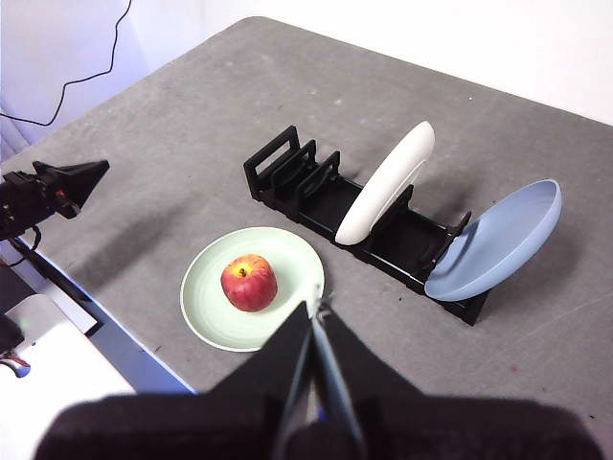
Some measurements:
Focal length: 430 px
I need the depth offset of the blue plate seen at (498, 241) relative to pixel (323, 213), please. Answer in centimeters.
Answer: -12.9 cm
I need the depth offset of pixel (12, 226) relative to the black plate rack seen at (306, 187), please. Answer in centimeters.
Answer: -14.8 cm
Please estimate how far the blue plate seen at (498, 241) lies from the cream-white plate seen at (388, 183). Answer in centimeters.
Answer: 17.4 cm
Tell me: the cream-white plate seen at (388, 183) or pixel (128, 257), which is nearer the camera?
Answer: the cream-white plate seen at (388, 183)
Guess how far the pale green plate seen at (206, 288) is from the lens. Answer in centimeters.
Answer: 61.2 cm
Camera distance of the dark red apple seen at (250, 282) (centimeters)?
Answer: 54.4 cm
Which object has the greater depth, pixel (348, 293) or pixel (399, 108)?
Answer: pixel (399, 108)
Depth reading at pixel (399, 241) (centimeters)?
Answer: 64.4 cm
